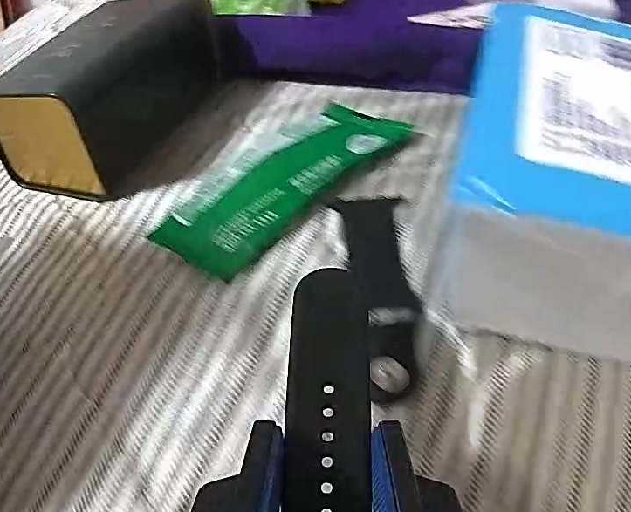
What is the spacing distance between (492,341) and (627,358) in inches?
1.87

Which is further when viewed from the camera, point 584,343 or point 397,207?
point 397,207

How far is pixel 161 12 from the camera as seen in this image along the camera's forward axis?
0.254 meters

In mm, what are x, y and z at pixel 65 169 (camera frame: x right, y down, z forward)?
(-121, -44, 241)

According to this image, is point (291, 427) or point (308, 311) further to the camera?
point (308, 311)

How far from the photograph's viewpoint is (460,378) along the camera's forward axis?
165mm

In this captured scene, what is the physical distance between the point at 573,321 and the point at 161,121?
0.707 ft

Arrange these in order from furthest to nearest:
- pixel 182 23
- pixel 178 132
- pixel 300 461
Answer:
pixel 178 132
pixel 182 23
pixel 300 461

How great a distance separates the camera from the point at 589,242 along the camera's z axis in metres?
0.127

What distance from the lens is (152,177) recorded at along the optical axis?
0.257 metres

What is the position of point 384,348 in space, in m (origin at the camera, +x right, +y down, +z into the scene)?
(0.023, 0.030, 0.174)

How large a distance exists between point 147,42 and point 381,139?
0.125 metres

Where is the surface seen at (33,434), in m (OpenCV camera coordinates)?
(-0.102, 0.062, 0.166)

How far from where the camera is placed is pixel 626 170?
0.134m

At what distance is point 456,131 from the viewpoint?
0.836 feet

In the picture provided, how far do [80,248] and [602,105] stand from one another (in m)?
0.220

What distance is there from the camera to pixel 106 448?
0.160 metres

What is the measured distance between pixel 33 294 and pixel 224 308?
0.302 ft

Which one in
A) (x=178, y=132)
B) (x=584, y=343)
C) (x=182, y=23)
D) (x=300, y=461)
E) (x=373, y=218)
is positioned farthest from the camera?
(x=178, y=132)

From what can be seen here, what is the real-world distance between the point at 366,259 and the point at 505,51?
0.324ft

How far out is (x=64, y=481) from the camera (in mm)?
153

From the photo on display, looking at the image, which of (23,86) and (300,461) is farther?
(23,86)

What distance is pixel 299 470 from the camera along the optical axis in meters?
0.113
